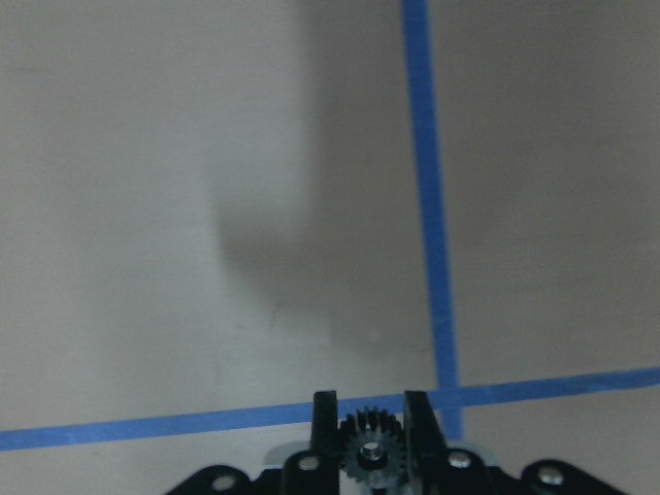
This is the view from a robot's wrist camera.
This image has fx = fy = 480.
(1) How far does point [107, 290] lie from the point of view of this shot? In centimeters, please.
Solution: About 20.0 cm.
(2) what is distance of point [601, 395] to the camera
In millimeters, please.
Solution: About 225 mm.
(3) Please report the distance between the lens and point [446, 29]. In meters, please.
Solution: About 0.183 m.
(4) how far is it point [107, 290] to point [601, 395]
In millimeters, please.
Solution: About 228 mm.
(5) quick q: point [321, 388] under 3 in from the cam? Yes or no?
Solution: No.
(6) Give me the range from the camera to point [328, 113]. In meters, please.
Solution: About 0.188 m.
